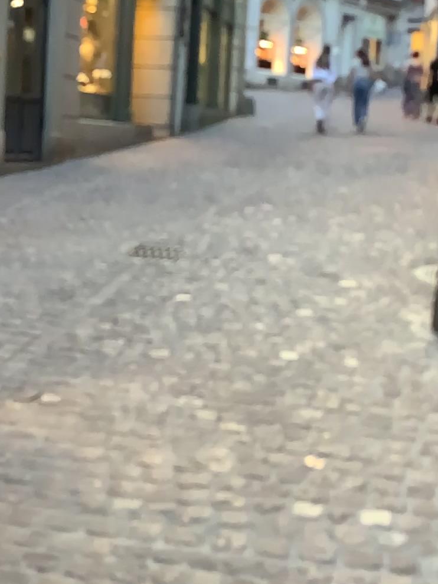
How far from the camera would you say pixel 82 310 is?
15.2 feet

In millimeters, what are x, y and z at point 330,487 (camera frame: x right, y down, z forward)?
(331, 577, 2865)

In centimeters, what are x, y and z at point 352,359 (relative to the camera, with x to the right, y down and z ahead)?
(56, 28, 401)

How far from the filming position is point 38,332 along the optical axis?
4280 mm

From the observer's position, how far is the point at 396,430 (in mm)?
3297

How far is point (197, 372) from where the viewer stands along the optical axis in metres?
3.83

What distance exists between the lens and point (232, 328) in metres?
4.41

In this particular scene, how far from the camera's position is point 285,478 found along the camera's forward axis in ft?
9.57

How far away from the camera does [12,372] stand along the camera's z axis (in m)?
3.77

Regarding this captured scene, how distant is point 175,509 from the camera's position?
271cm

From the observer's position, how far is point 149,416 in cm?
338
